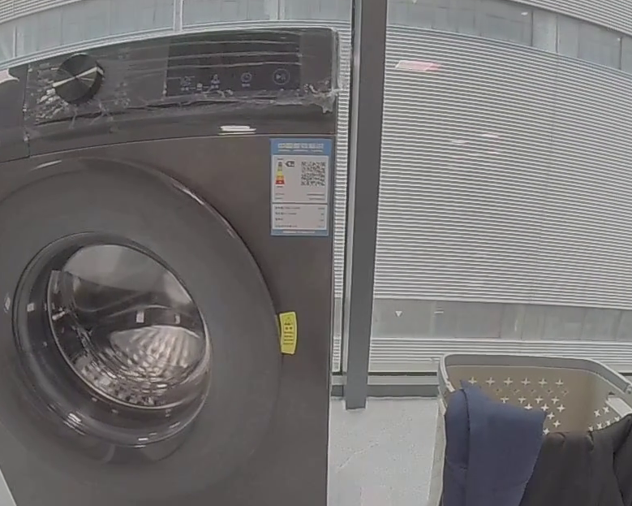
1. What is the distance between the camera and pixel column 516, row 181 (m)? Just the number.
1.28
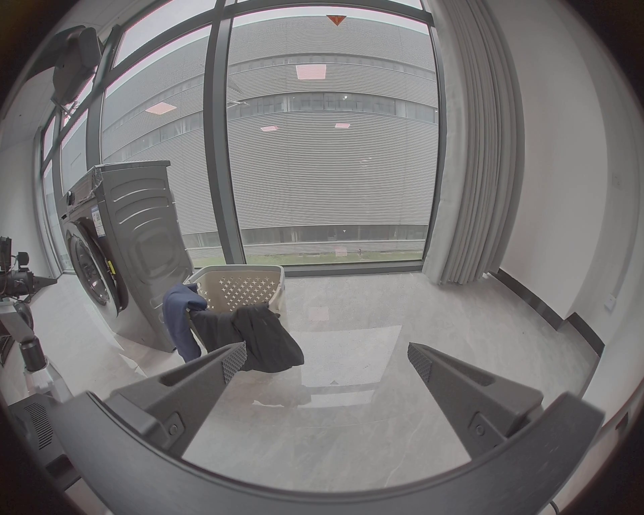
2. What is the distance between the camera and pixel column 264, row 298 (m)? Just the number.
0.72
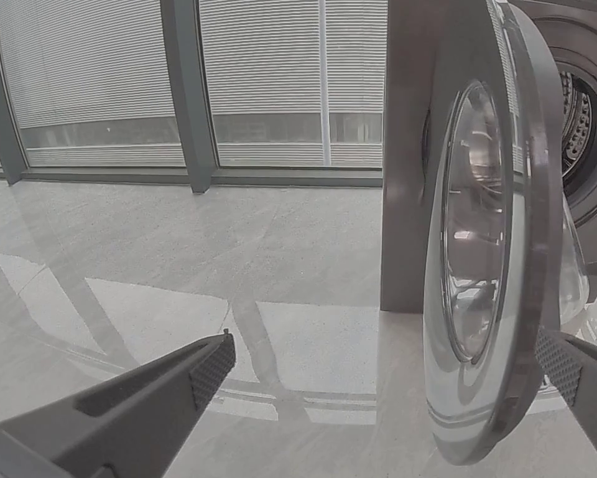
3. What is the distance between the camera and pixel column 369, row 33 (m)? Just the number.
1.03
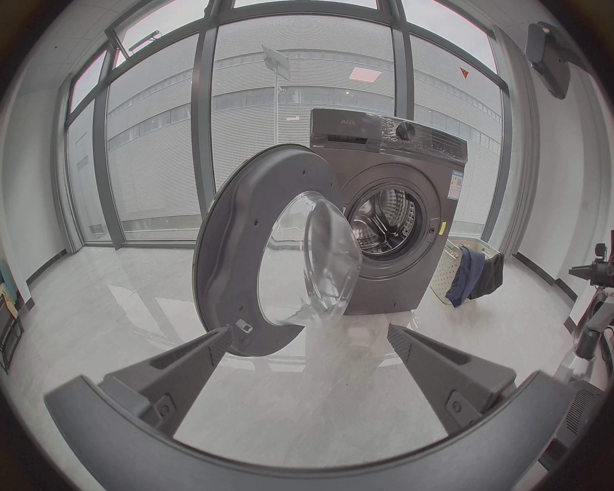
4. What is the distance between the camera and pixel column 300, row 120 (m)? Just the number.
1.01
